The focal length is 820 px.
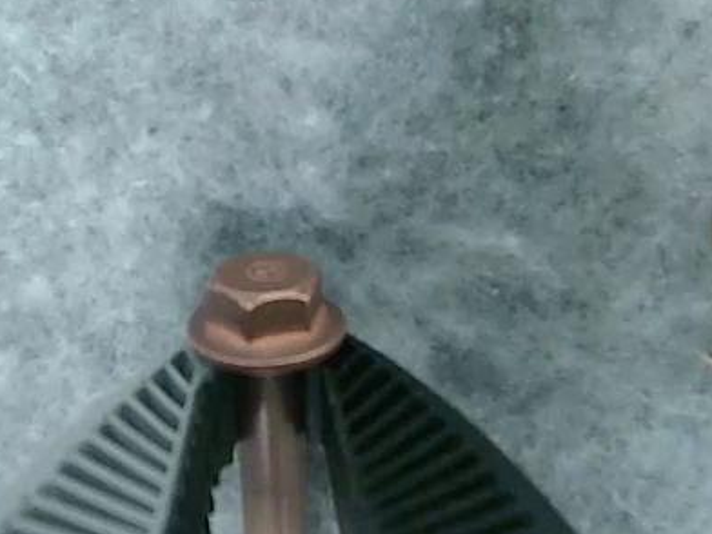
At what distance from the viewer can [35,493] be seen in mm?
89

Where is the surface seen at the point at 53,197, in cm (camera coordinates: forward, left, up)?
(13.2, 4.9, 1.1)

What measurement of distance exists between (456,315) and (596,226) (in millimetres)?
29

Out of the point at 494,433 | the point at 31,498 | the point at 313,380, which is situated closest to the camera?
the point at 31,498

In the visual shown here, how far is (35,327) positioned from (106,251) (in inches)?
0.67

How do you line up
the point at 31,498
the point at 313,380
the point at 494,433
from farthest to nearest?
the point at 494,433
the point at 313,380
the point at 31,498

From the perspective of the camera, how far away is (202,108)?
0.439 ft

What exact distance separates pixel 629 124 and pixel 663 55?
0.013 m

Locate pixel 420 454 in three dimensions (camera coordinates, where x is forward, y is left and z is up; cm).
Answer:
(9.7, -0.8, -2.2)

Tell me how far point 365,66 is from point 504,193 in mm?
32

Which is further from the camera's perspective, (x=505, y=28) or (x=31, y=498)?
(x=505, y=28)

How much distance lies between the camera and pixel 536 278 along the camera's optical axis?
144 millimetres

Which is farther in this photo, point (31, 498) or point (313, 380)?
point (313, 380)

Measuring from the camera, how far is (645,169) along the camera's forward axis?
0.145 m

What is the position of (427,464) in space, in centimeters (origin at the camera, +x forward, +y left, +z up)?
(9.6, -0.8, -2.3)

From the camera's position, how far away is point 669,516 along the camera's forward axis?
0.499 ft

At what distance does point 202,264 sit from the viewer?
136mm

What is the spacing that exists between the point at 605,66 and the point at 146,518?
0.105 m

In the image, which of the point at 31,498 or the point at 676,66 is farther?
the point at 676,66

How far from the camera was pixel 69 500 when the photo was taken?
0.089m

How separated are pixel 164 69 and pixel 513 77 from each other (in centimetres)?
5.9

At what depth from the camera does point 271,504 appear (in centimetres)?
12.1

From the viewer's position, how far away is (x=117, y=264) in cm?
13.5
